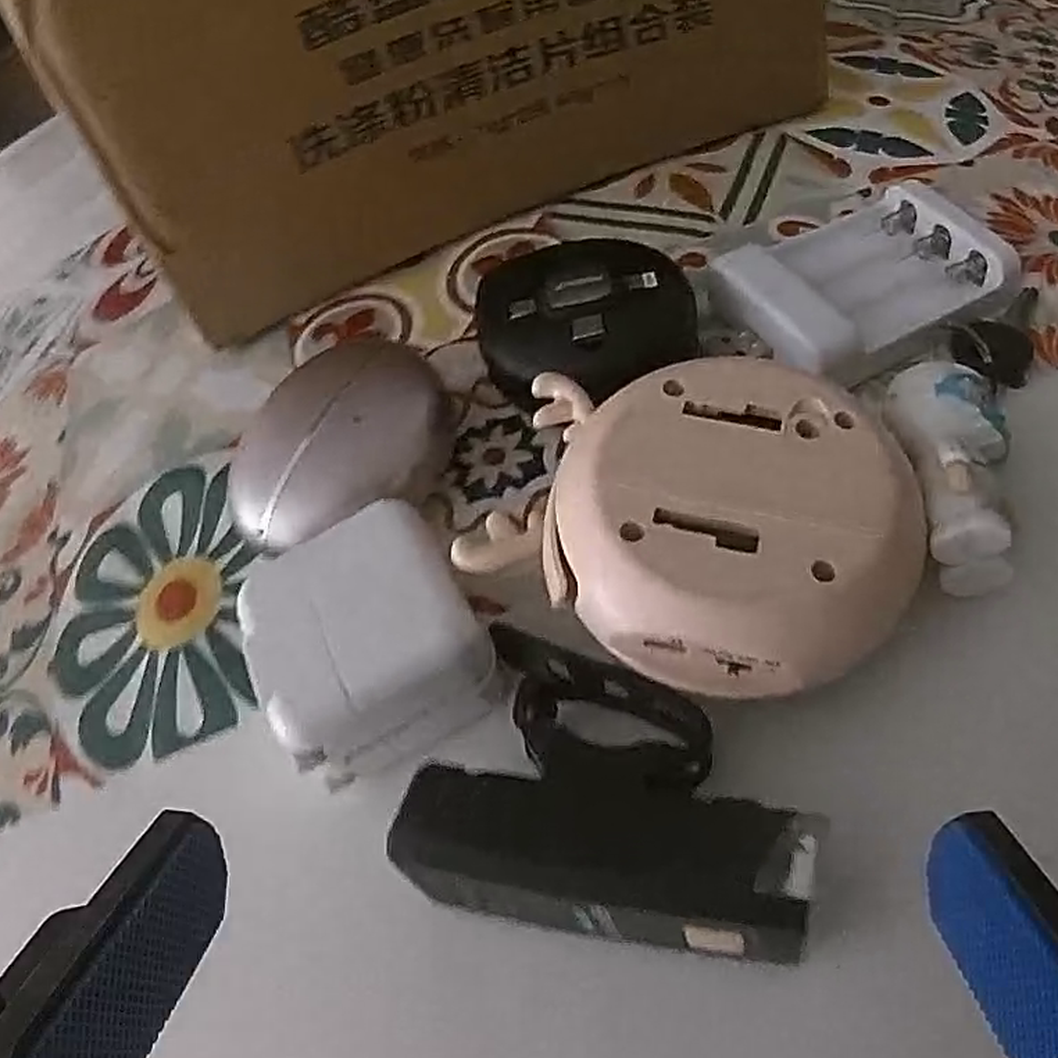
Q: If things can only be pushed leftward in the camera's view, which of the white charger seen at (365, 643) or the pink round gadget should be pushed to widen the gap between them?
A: the white charger
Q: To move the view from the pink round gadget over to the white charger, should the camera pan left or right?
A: left
